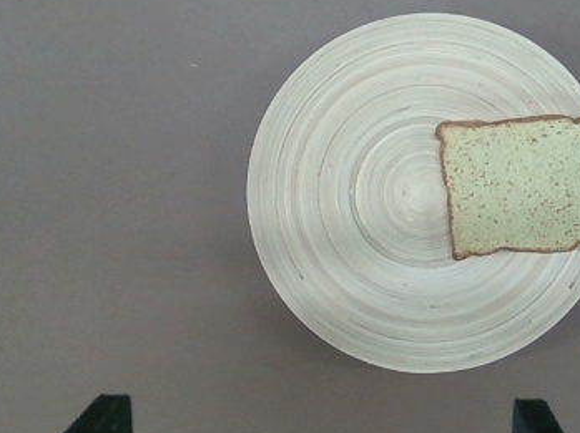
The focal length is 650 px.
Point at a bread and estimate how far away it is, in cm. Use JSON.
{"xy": [535, 184], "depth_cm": 51.0}
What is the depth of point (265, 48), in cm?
55.2
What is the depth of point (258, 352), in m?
0.59
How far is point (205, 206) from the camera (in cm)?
57.2
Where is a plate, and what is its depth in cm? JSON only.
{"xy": [348, 206], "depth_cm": 55.2}
